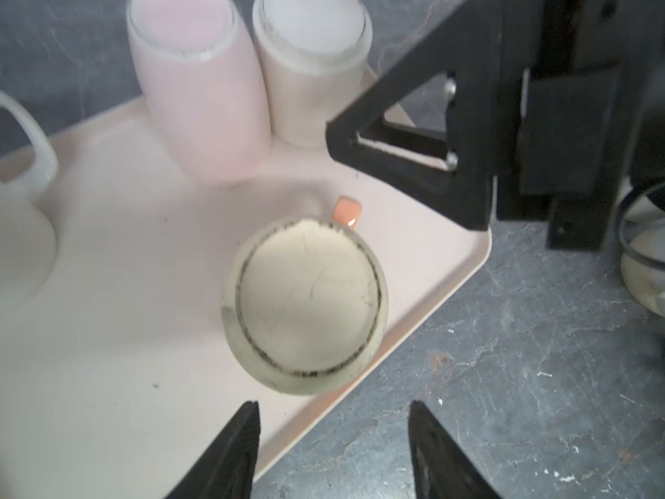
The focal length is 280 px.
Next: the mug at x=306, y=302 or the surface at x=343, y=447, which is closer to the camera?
The mug at x=306, y=302 is nearer the lens.
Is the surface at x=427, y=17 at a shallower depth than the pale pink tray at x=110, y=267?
No
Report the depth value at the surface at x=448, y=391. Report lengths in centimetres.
It's 22.3cm away.
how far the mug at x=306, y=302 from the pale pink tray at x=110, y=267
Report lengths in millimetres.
Just about 168mm.
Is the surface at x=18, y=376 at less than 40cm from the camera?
Yes
